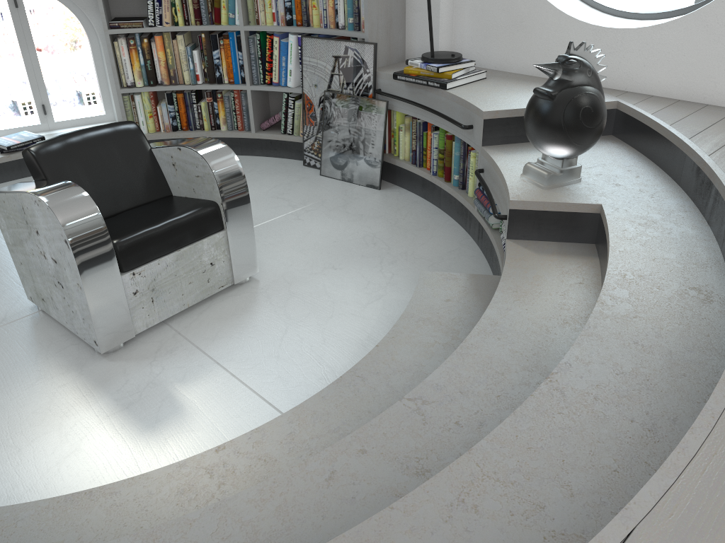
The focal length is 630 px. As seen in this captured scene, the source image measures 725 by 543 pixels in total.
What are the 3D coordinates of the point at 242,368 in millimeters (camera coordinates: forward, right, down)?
(2414, -462, 444)

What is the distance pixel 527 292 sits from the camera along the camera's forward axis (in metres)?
2.20

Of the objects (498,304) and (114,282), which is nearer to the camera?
(498,304)

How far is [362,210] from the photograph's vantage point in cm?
368

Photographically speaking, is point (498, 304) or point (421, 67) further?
point (421, 67)

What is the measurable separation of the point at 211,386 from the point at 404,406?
92 cm

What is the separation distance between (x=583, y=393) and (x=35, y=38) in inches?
1184

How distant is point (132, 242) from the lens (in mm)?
2449

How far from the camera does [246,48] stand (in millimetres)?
4217

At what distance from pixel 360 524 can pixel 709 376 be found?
3.06 feet

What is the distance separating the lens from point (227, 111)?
449 centimetres

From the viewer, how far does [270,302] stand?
2.82m

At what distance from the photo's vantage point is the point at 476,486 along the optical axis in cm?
124

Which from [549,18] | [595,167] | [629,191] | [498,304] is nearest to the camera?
[498,304]

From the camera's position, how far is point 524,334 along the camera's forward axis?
6.50ft

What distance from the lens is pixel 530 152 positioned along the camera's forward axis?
2.96 meters

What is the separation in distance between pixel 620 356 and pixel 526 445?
427mm

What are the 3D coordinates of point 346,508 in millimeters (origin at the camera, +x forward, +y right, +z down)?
(1411, -36, 577)

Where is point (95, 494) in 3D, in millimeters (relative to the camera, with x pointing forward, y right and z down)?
(1680, -716, 648)

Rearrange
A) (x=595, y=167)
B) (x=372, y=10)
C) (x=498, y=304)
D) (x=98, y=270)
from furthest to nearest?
(x=372, y=10), (x=595, y=167), (x=98, y=270), (x=498, y=304)

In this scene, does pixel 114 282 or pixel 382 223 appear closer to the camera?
pixel 114 282

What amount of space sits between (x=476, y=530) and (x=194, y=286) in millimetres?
1870

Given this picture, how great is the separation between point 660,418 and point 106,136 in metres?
2.48
